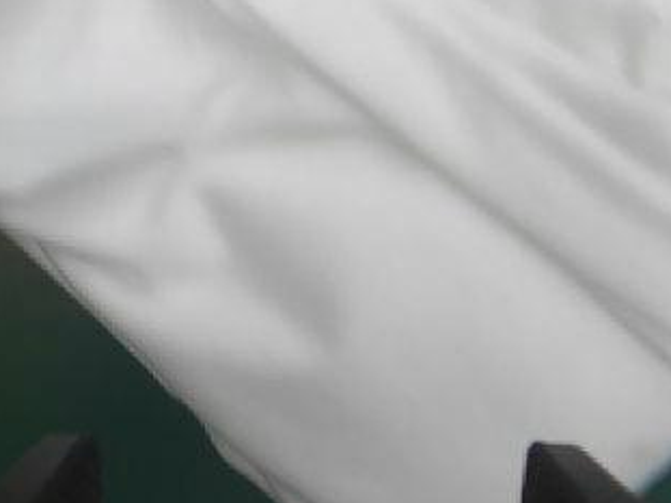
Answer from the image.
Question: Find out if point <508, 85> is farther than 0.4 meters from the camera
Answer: no

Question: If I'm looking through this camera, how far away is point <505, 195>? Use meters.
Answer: 0.230 meters

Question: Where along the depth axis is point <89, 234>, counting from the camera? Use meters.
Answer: 0.247 meters

